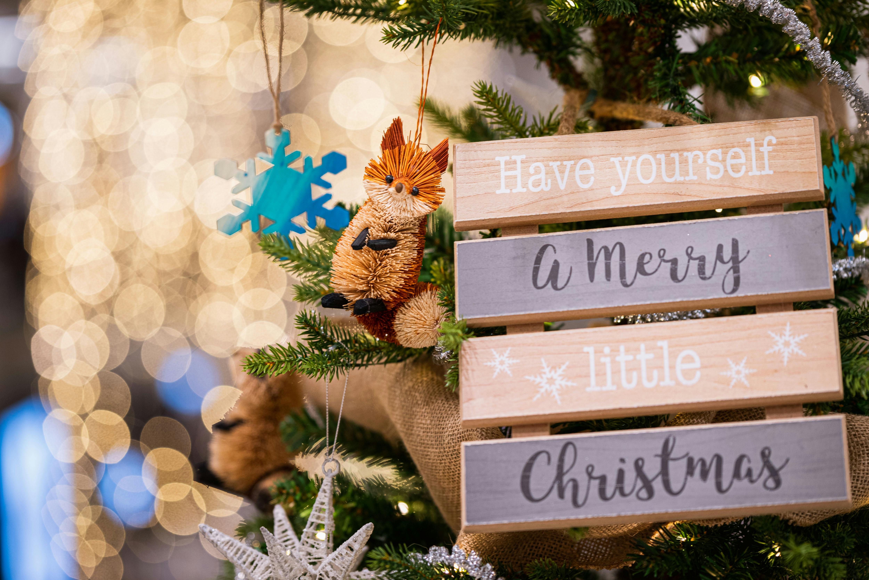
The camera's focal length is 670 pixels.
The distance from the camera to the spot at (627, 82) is 405 millimeters.
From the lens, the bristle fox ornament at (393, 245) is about 316 millimeters away.
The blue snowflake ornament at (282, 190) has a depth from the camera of 358 millimeters.
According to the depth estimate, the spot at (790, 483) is 280 millimeters from the camera.
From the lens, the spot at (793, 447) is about 282 millimeters away.
